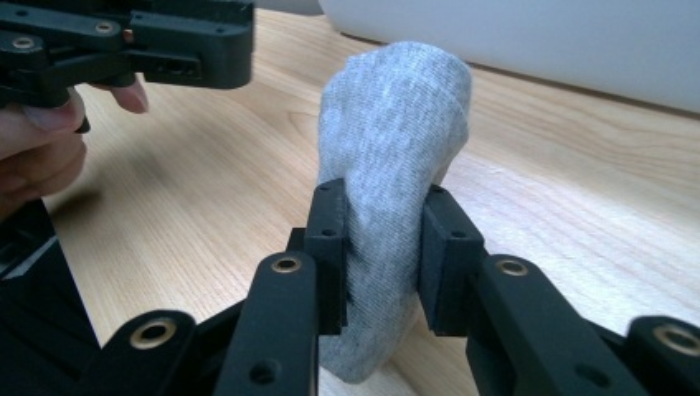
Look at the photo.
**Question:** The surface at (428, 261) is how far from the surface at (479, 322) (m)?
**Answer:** About 0.017 m

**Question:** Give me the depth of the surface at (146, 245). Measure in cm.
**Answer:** About 17.9 cm

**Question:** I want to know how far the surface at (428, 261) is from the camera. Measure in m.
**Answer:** About 0.079 m

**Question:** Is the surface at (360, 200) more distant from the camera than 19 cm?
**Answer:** No

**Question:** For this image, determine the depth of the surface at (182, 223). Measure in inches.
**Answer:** About 7.1 in

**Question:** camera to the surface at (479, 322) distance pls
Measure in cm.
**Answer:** About 6.8 cm

